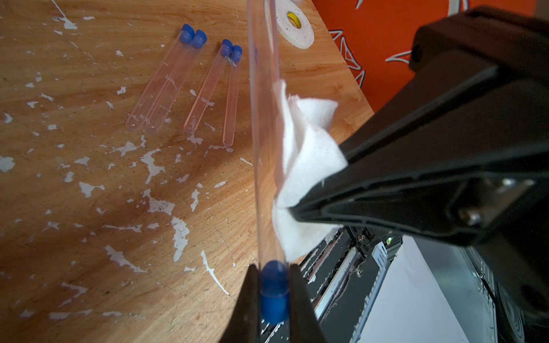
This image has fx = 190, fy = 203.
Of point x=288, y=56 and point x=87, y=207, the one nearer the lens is point x=87, y=207.
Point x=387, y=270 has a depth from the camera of 355 millimetres.
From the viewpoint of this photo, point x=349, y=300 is 285 millimetres away.
